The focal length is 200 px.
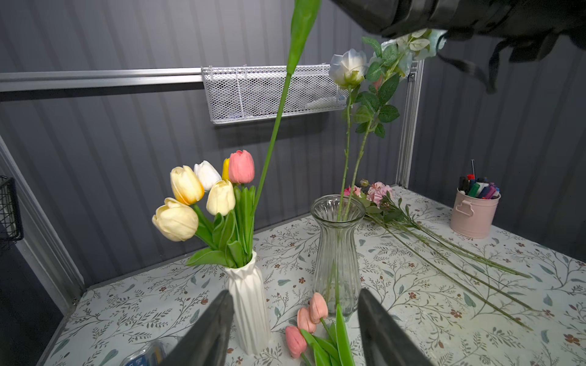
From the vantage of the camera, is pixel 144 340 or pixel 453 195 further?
pixel 453 195

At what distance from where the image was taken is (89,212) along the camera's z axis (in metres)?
0.499

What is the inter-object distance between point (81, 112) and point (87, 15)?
17.7 centimetres

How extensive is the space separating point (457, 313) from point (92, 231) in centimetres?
84.5

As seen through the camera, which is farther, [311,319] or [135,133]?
[135,133]

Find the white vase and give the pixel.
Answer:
(249, 301)

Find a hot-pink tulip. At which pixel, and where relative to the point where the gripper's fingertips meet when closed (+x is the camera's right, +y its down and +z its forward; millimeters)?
(241, 166), offset (-68, -70, 178)

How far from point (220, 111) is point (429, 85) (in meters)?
0.768

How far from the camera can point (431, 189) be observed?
2.785 ft

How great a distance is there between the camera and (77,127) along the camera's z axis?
0.445 metres

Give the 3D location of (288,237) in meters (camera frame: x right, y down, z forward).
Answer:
(-0.015, 0.163, 0.655)

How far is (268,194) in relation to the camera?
700 mm

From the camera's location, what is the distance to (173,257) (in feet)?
2.039

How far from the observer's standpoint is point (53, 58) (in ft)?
1.312

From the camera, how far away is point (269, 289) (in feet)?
1.601

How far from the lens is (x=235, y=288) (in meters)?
0.315

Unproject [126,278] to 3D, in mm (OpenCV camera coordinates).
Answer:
(-446, 241, 548)

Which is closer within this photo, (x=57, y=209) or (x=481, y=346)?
(x=481, y=346)

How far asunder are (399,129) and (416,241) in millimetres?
465
